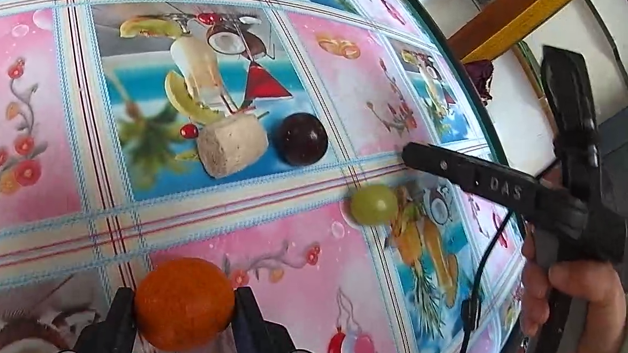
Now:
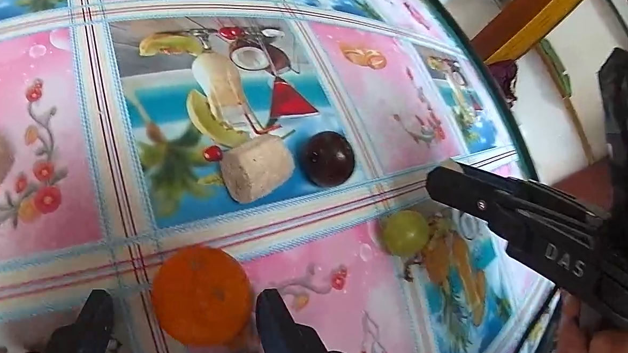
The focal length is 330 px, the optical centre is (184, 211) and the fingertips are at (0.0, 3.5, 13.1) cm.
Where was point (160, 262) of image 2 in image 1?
[137, 234]
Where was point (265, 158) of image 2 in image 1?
[241, 134]
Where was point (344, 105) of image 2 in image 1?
[317, 90]
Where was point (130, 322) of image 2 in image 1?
[108, 292]
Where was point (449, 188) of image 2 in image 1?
[421, 163]
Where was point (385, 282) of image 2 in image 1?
[357, 260]
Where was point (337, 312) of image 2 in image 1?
[311, 287]
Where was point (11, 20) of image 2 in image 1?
out of view
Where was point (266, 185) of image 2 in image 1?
[241, 159]
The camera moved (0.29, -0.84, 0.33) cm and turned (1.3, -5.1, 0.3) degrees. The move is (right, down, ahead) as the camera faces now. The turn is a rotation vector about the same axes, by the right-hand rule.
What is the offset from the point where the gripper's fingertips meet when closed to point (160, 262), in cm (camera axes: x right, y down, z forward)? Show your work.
Same point in image 1: (137, 234)
Lens distortion: small
Corrected for the turn = (137, 234) rotated by (-1.3, 5.1, -0.3) degrees = (167, 241)
Parallax in y = 241 − 262 = -21 px
Pixels from centre = 241 − 211 = 30 px
Depth = (focal length × move down − pixels from centre × move ahead) ÷ parallax = (330 × (-0.84) − 30 × 0.33) ÷ (-21) = (-277.2 − 9.9) ÷ (-21) = -287.1 ÷ (-21) = 13.7 cm
Right of the camera = (x − centre x) × depth ÷ focal length = (160 − 184) × 13.7 ÷ 330 = -1.0 cm
Down from the camera = (y − centre y) × depth ÷ focal length = (262 − 211) × 13.7 ÷ 330 = 2.1 cm
Offset = (right, down, depth) − fingertips = (-1.0, 2.1, 13.7) − (0.0, 3.5, 13.1) = (-1.0, -1.4, 0.6) cm
Between the fingers? maybe
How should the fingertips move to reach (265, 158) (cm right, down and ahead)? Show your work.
Same point in image 1: (241, 134)
Lens distortion: small
Corrected for the turn = (241, 134) rotated by (-1.3, 5.1, -0.3) degrees = (271, 140)
Parallax in y = 140 − 158 = -18 px
Pixels from centre = 140 − 211 = -71 px
Depth = (focal length × move down − pixels from centre × move ahead) ÷ parallax = (330 × (-0.84) − (-71) × 0.33) ÷ (-18) = (-277.2 − (-23.43)) ÷ (-18) = -253.77 ÷ (-18) = 14.1 cm
Right of the camera = (x − centre x) × depth ÷ focal length = (265 − 184) × 14.1 ÷ 330 = 3.5 cm
Down from the camera = (y − centre y) × depth ÷ focal length = (158 − 211) × 14.1 ÷ 330 = -2.3 cm
Offset = (right, down, depth) − fingertips = (3.5, -2.3, 14.1) − (0.0, 3.5, 13.1) = (3.5, -5.8, 1.0) cm
Between the fingers? no
